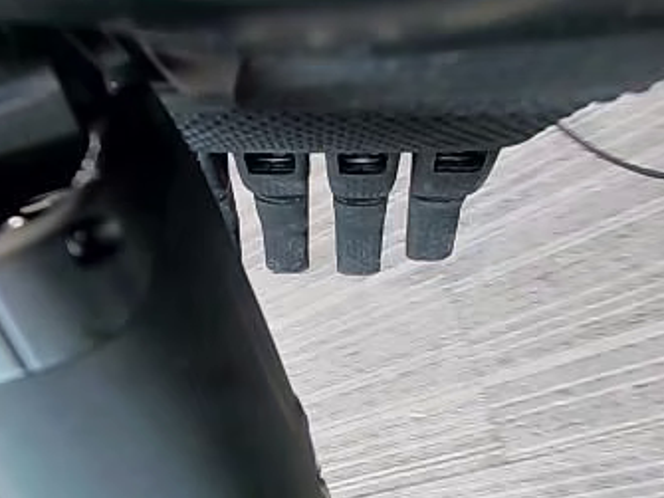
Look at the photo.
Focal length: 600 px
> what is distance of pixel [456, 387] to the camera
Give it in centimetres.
71.3cm.
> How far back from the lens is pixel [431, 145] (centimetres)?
9.6cm.
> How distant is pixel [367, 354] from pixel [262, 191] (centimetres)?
67.5cm.
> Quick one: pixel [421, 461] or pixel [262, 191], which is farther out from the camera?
Pixel [421, 461].
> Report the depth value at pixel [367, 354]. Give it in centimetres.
79.1cm.
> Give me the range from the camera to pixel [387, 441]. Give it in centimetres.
75.1cm.
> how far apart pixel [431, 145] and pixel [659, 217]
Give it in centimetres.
61.8cm.
